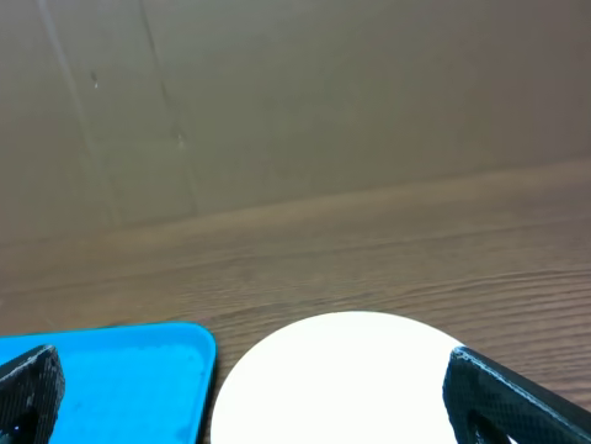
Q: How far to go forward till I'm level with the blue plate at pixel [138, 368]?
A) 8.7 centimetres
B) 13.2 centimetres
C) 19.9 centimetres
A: C) 19.9 centimetres
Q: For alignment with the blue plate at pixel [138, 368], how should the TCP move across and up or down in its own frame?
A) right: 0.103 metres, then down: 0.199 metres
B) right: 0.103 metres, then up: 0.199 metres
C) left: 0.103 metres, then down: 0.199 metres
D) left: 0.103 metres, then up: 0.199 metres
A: C) left: 0.103 metres, then down: 0.199 metres
